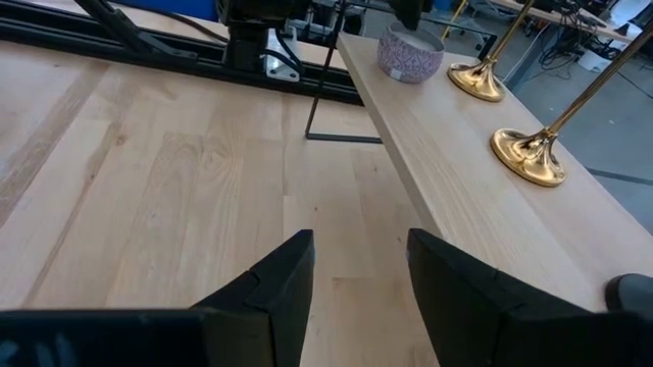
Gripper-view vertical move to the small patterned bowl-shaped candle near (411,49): Up.
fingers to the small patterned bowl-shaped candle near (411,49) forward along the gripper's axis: 22 cm.
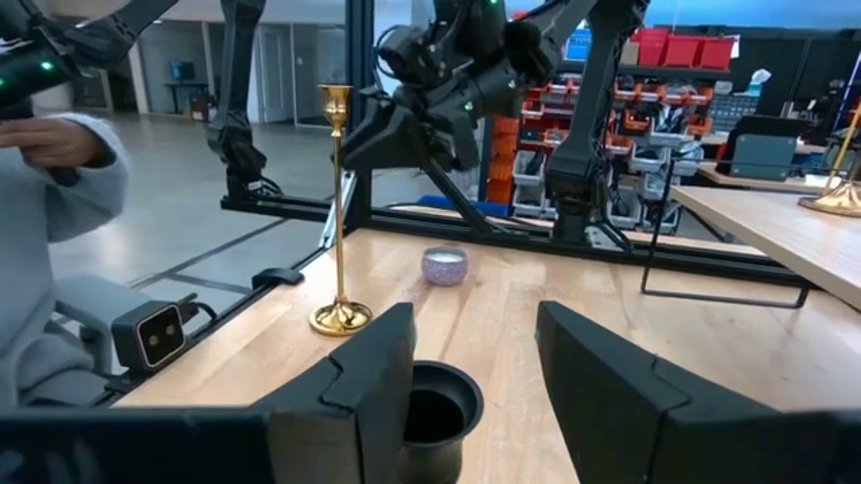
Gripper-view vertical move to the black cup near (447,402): Down.
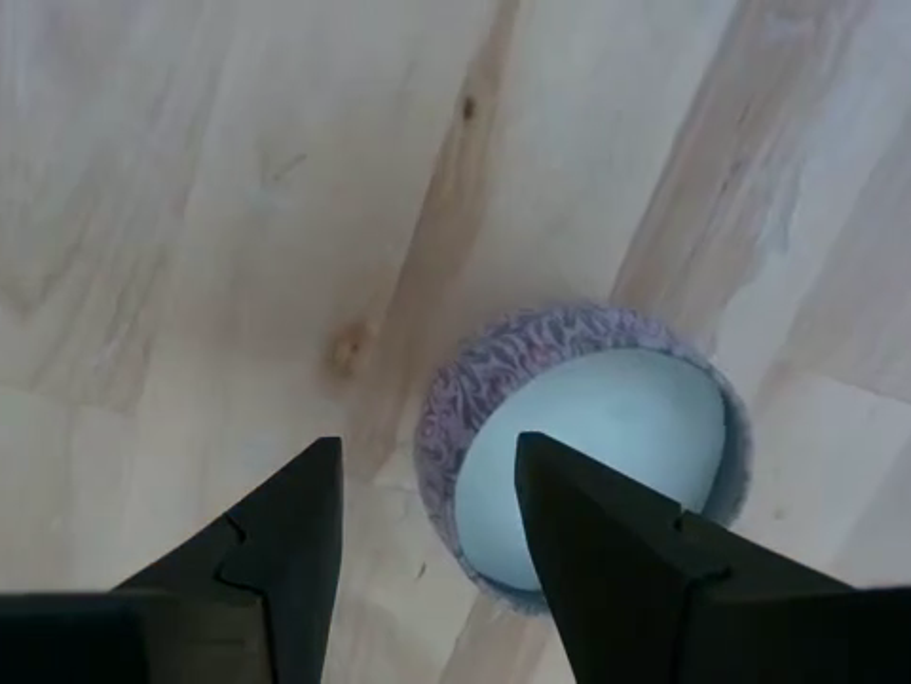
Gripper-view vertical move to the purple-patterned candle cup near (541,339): Up.
